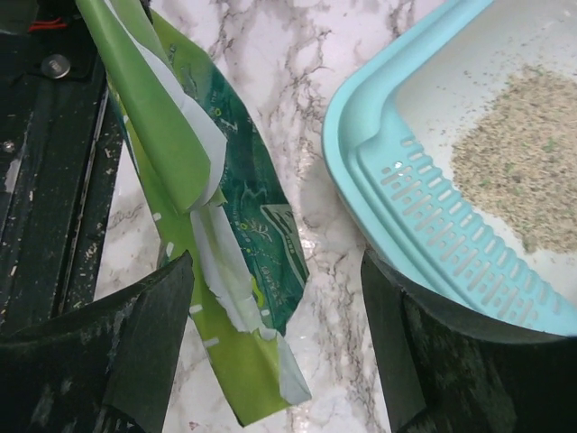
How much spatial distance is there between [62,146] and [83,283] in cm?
14.7

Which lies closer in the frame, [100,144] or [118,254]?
[118,254]

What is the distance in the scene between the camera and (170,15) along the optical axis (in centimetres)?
42.1

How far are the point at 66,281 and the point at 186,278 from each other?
284 mm

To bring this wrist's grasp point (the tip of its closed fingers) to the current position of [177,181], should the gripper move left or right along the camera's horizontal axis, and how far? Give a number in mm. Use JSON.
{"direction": "left", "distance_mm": 24}

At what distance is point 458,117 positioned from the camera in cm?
41.6

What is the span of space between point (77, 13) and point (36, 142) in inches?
6.12

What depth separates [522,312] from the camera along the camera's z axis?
10.31 inches

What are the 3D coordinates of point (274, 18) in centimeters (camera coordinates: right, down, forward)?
(-2.0, -24.6, 43.2)

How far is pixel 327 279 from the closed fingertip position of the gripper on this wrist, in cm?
22.1

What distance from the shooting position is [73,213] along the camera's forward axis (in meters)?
0.361

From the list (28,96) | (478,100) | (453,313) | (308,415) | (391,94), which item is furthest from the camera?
(478,100)

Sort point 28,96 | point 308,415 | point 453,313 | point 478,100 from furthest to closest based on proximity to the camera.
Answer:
point 478,100, point 28,96, point 308,415, point 453,313

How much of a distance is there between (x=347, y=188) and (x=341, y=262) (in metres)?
0.106

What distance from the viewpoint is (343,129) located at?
0.292 m

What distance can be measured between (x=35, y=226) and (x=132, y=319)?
13.28 inches

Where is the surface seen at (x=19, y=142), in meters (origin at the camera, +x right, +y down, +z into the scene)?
(-0.285, -0.080, 0.367)

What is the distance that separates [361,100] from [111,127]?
0.907 feet

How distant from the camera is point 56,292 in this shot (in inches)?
13.44

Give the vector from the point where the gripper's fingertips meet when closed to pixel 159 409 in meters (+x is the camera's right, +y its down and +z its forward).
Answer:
(-0.036, 0.041, -0.038)

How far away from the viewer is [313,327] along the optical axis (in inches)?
13.75

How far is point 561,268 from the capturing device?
14.94 inches

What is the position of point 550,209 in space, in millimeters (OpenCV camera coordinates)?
(286, -10, 386)

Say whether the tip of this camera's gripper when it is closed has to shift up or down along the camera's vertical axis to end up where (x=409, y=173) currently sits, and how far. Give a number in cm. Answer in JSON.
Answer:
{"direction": "up", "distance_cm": 5.5}

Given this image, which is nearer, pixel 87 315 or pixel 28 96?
pixel 87 315

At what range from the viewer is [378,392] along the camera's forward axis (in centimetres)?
34.0
